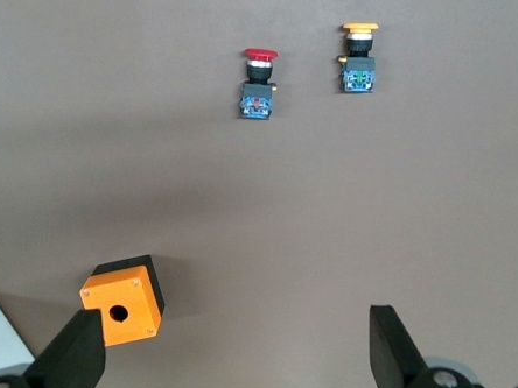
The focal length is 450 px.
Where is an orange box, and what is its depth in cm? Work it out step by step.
Location: (121, 288)
Opposite edges: (114, 262), (131, 341)
Span in pixels = √((131 − 114)² + (341 − 262)²) = 81 px
Actual span ≈ 9.5 cm
Depth = focal length × actual span ÷ span in pixels = 450 × 9.5 ÷ 81 = 52.8 cm
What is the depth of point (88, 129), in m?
0.532
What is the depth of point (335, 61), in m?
0.527
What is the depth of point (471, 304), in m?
0.605
